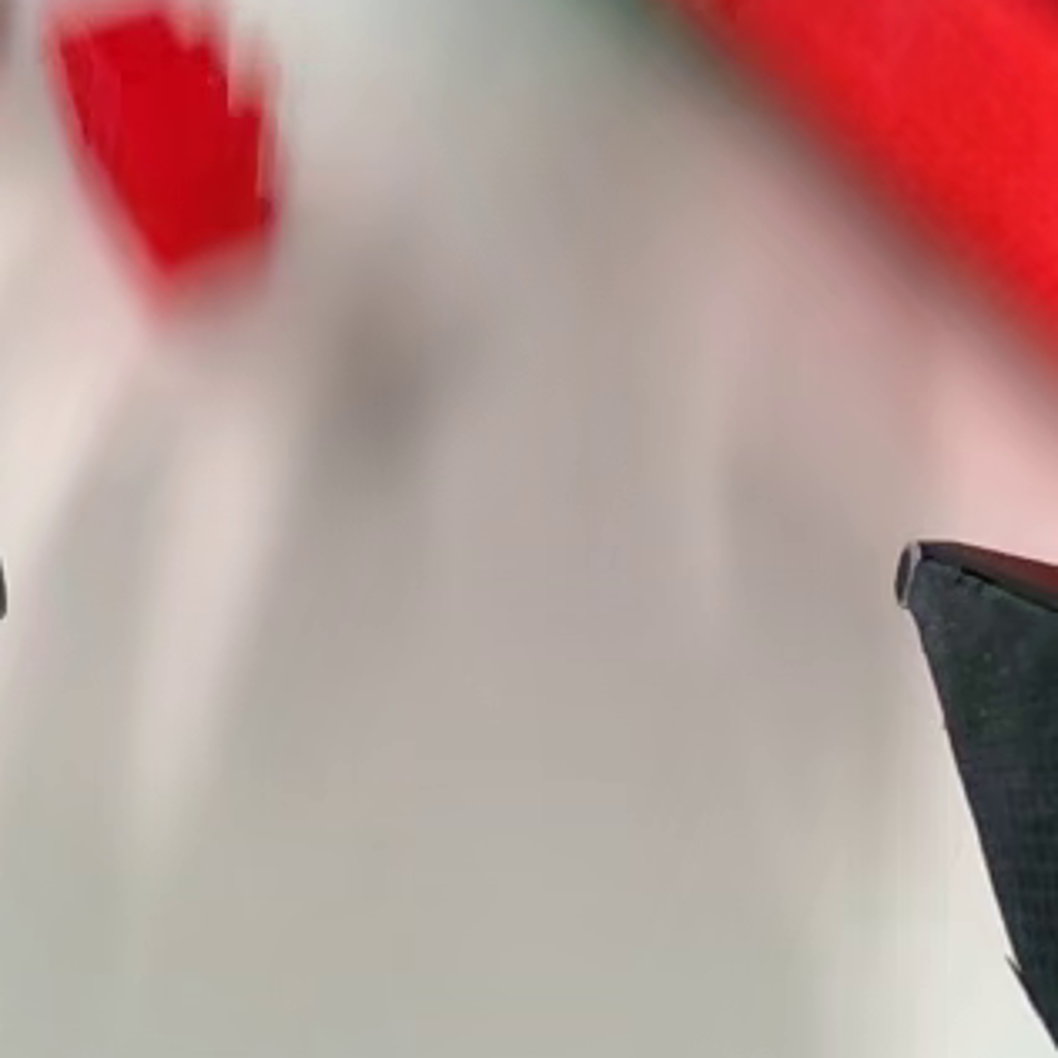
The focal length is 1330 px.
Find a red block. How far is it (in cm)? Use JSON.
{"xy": [172, 132], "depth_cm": 17.0}
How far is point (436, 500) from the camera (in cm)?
17.7
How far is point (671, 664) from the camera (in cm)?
16.2
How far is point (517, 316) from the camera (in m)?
0.19
